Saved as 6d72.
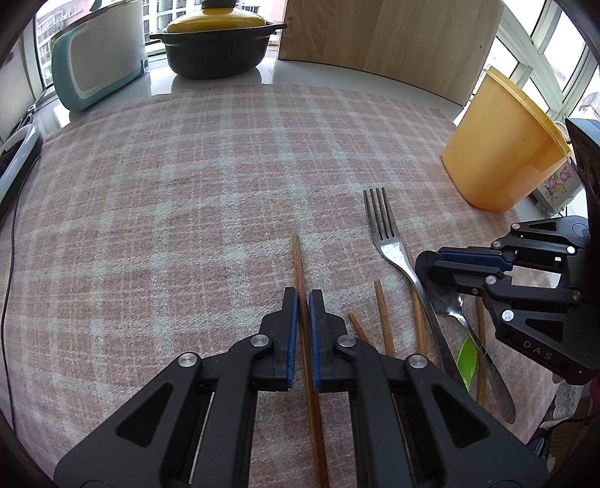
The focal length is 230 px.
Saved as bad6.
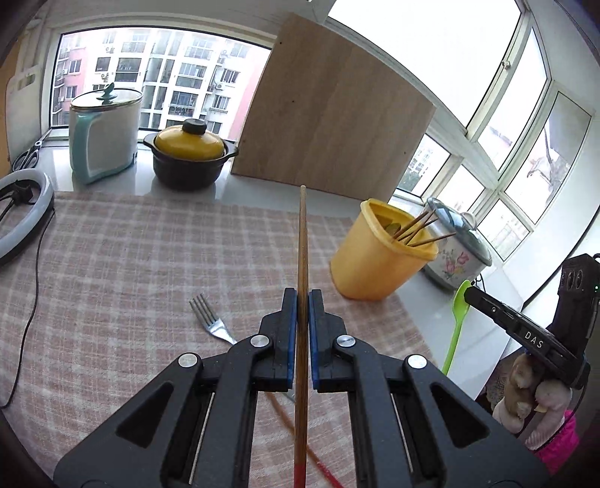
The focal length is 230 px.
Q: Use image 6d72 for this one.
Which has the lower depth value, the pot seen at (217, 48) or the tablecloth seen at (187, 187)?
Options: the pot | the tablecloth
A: the tablecloth
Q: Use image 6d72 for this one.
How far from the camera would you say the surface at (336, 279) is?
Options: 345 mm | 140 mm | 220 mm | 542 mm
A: 140 mm
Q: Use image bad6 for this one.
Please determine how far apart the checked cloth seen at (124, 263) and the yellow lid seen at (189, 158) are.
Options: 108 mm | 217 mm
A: 217 mm
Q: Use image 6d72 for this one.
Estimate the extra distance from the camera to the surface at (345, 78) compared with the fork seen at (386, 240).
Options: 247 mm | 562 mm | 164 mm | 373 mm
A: 164 mm
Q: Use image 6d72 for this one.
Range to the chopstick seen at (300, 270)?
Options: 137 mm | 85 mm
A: 137 mm
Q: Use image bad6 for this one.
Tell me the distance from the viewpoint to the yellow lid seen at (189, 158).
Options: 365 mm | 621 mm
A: 365 mm
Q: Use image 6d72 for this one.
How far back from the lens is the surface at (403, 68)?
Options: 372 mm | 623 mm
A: 372 mm
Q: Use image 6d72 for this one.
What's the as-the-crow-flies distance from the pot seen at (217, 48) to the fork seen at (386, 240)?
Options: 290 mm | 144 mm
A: 290 mm
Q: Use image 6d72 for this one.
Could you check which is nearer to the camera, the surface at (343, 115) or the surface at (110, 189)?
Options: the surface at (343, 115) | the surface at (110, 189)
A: the surface at (110, 189)
